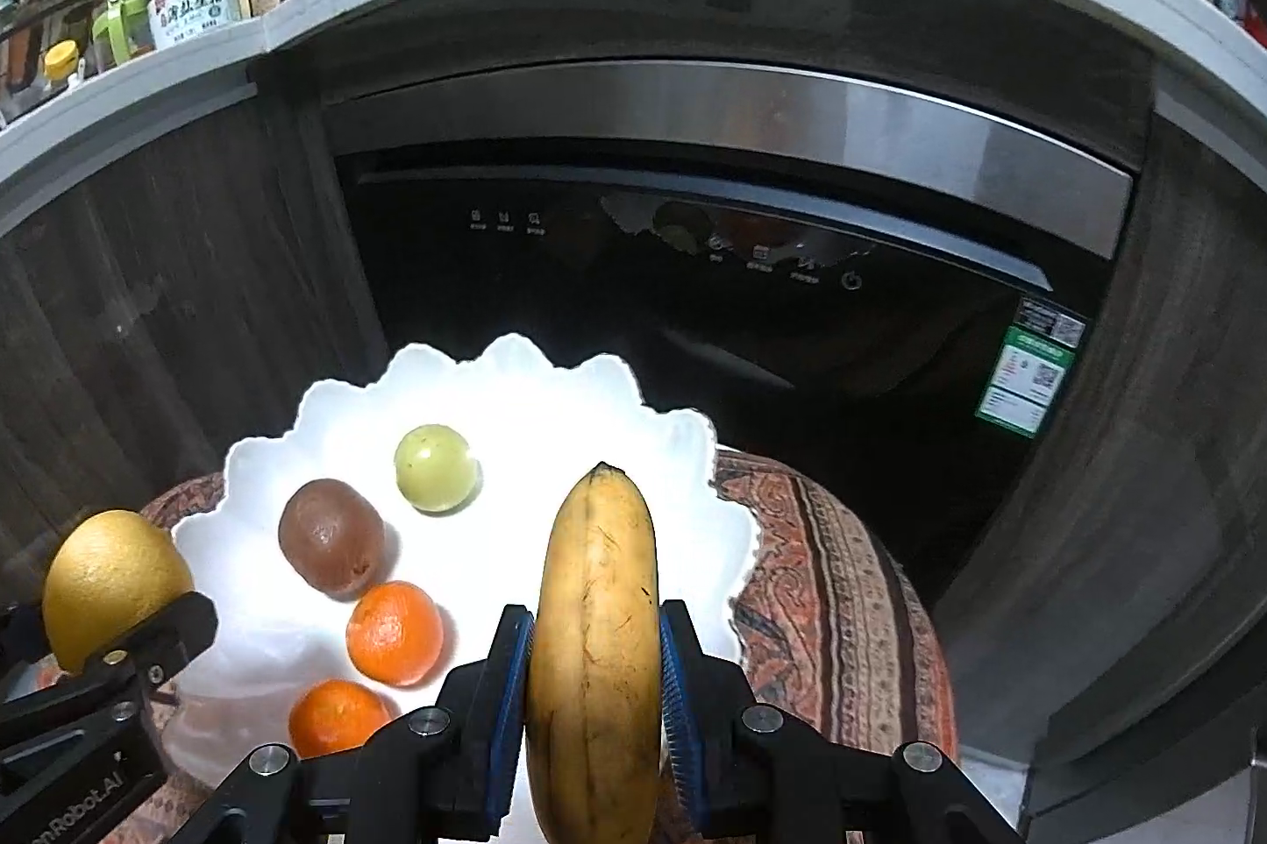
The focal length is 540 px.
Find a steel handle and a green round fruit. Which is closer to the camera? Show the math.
Steel handle: at (725, 109), depth ≈ 23.5 cm
Green round fruit: at (437, 469), depth ≈ 28.3 cm
Comparison: 23.5 < 28.3
Closer: steel handle
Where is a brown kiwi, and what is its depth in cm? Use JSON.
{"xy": [330, 536], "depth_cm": 24.7}
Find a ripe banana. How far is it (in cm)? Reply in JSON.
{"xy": [598, 644], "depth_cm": 9.8}
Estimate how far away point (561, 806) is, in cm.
8.3
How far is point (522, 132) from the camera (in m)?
0.306
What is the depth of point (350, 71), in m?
0.323
